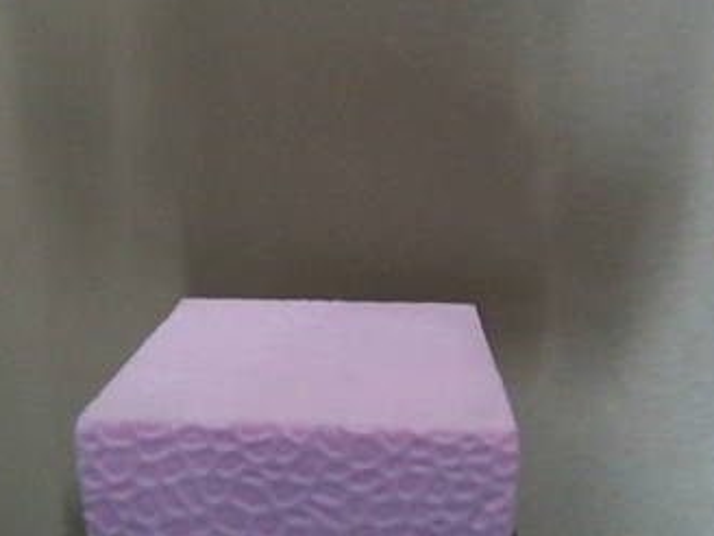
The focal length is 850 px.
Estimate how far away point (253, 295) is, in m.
0.193
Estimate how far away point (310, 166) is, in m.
0.182
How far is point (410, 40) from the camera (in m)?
0.171
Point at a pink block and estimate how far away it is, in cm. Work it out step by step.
Pixel: (299, 465)
Edge pixels: (85, 522), (512, 522)
Apparent size = 512 − 85 = 427 px
Physical size ≈ 5.9 cm
Depth = focal length × physical size / apparent size = 850 × 5.9 / 427 = 11.7 cm
